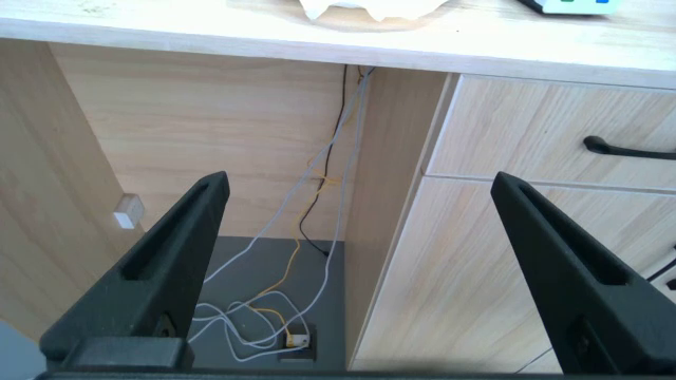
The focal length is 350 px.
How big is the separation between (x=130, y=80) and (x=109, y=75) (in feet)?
0.164

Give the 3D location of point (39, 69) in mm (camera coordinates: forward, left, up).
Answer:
(842, 694, 294)

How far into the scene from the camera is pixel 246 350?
43.59 inches

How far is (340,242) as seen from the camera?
1369 mm

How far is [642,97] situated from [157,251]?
438 millimetres

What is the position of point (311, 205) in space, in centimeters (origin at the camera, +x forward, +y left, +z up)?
(123.3, 9.4, -3.3)

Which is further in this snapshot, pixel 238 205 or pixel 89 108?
pixel 238 205

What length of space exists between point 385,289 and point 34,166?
2.772ft

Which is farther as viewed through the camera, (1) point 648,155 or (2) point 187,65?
(2) point 187,65

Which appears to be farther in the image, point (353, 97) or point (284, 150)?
point (284, 150)

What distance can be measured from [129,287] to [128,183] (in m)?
1.275

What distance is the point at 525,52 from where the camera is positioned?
0.338m

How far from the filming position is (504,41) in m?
0.351

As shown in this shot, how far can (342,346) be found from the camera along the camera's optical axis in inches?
44.70

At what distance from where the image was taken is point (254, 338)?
3.701 feet

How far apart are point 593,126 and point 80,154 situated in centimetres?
114.4

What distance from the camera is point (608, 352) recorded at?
3.06 inches

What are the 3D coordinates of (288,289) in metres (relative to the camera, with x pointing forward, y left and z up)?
(1.234, 0.170, -0.323)

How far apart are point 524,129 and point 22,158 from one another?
0.993 metres

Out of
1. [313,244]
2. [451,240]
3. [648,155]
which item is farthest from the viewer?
[313,244]

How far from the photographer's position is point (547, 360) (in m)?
0.861

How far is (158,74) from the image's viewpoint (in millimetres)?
905

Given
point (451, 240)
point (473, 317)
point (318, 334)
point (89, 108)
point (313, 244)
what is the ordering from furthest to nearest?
point (313, 244) → point (318, 334) → point (89, 108) → point (473, 317) → point (451, 240)
